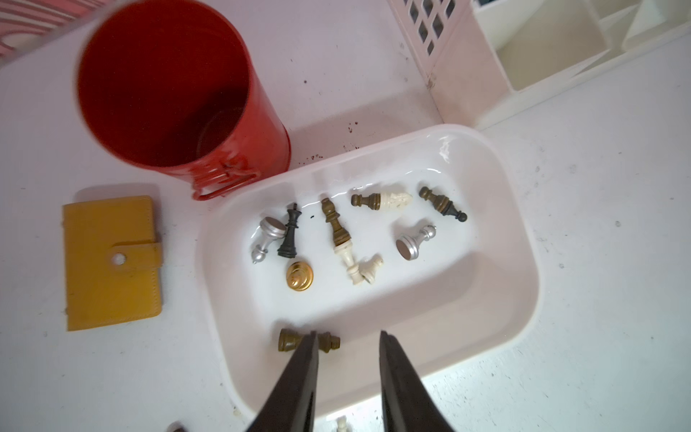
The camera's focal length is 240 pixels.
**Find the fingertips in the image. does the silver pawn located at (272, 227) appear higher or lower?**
higher

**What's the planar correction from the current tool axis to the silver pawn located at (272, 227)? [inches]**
2.7in to the left, 0.9in down

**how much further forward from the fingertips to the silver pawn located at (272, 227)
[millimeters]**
around 128mm

